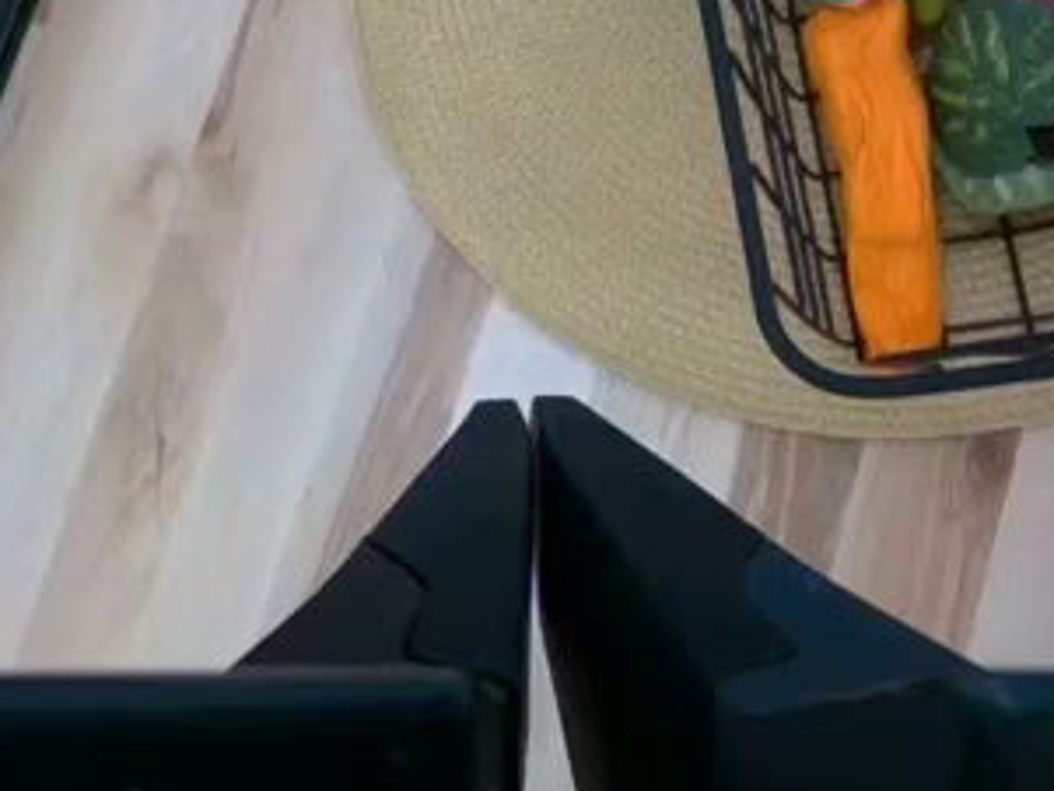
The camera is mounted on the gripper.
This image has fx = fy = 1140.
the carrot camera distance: 351 mm
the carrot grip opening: 26 mm
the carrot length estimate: 106 mm
